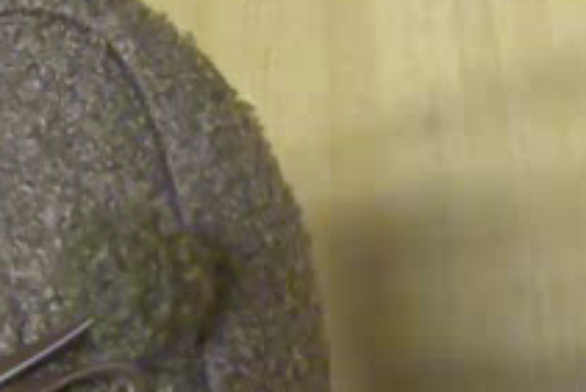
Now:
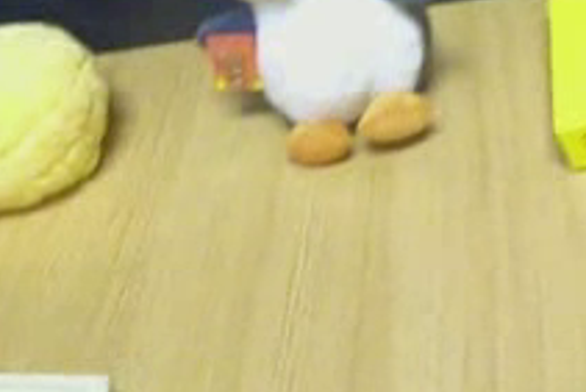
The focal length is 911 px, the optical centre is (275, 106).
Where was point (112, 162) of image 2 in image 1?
out of view
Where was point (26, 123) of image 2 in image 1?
out of view
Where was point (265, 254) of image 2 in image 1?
out of view
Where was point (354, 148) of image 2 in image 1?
out of view
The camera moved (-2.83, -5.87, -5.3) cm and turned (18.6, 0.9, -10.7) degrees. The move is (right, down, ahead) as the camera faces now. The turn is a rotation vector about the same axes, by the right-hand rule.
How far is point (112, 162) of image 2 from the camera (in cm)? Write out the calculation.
In image 1: out of view, so can't triangulate
Estimated depth ≈ 71.1 cm
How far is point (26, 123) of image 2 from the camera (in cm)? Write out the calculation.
In image 1: out of view, so can't triangulate
Estimated depth ≈ 66.3 cm
